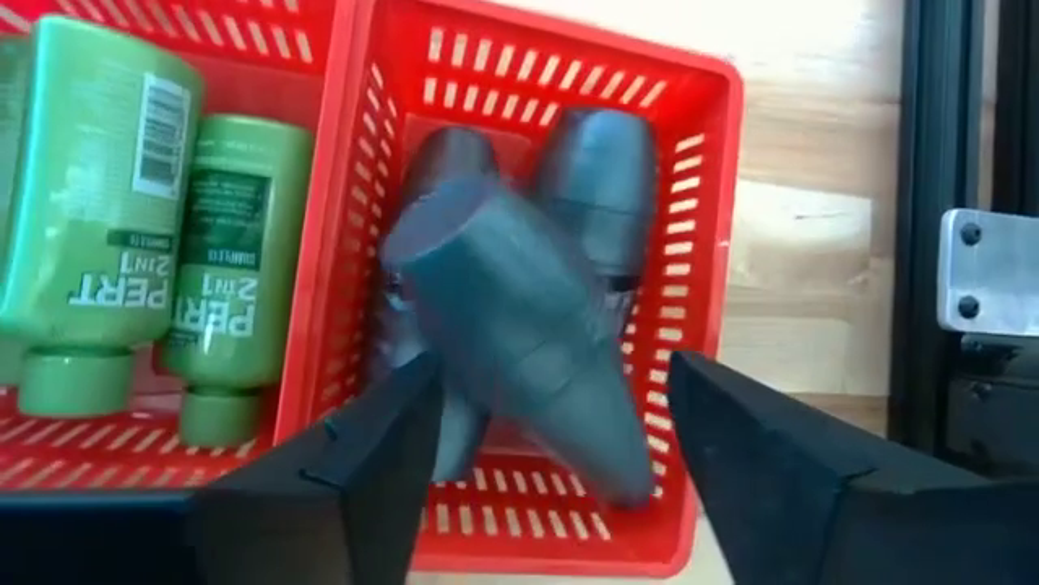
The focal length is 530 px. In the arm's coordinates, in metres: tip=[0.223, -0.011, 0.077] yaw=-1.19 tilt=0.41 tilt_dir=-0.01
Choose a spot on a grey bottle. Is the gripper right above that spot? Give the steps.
Grey bottle: at (520, 342)
Going straight down, the gripper lands at: (554, 373)
Gap right in the image ≈ -0.009 m
Gap up in the image ≈ 0.008 m
Image right, in the arm's axes = (cos(yaw), sin(yaw)) = (cos(-1.19), sin(-1.19)) = (0.372, -0.928)
Image up, in the arm's axes = (-sin(yaw), cos(yaw)) = (0.928, 0.372)
Move = gap right · image right + gap up · image up = -0.009 · (0.372, -0.928) + 0.008 · (0.928, 0.372) = (0.004, 0.011) m
Target = tip + move = (0.223, -0.011) + (0.004, 0.011) = (0.227, 0.000) m
Distance to move = √(0.004² + 0.011²) = 0.012 m
Lined up (within 0.02 m)? 0.012 < 0.02, so yes
